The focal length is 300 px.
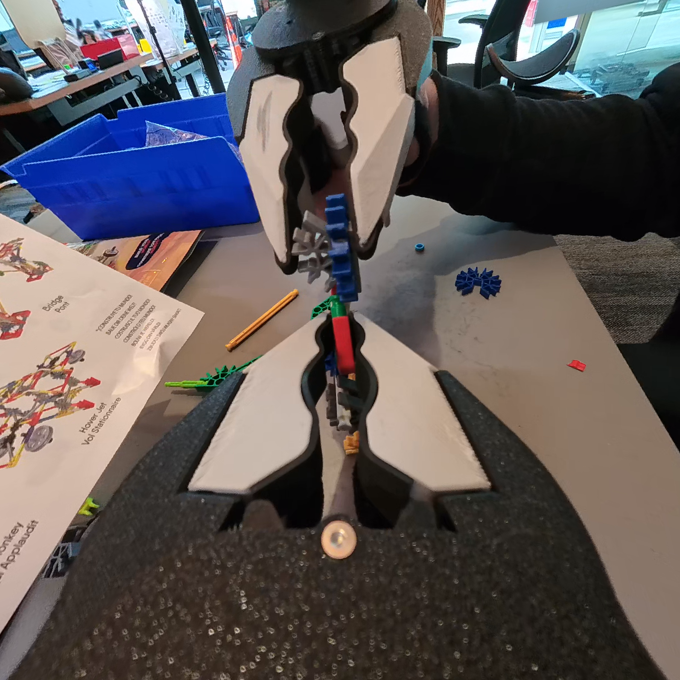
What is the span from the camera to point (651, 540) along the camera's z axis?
5.69 inches

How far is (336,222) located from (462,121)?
0.190 m

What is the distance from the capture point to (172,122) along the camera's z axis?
488 mm

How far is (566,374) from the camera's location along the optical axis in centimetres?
20.7

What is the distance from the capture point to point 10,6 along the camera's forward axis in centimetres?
156.7

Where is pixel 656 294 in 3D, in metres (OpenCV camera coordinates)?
(1.248, -0.180, 1.178)

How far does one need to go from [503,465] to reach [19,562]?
151mm

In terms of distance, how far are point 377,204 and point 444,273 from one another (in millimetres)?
206

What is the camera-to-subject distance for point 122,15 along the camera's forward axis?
2816mm

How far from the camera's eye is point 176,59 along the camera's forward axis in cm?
241.2

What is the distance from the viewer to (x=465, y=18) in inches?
61.76

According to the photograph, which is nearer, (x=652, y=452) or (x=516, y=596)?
(x=516, y=596)

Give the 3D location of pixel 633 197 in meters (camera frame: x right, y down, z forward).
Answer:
(0.244, -0.118, 0.250)

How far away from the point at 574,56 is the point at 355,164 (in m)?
4.560

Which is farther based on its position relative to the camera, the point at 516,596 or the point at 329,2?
the point at 329,2

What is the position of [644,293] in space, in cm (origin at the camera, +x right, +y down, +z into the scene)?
(121.4, -18.6, 119.1)

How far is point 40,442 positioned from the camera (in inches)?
4.47

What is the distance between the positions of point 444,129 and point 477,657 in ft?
0.890

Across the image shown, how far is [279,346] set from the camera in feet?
0.353

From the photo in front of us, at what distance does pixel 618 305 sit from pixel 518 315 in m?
1.329

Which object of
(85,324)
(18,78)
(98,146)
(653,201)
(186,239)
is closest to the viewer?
(85,324)

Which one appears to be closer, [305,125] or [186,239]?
[305,125]

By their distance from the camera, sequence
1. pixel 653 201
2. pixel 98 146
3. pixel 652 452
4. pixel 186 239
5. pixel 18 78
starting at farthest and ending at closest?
pixel 18 78, pixel 98 146, pixel 186 239, pixel 653 201, pixel 652 452
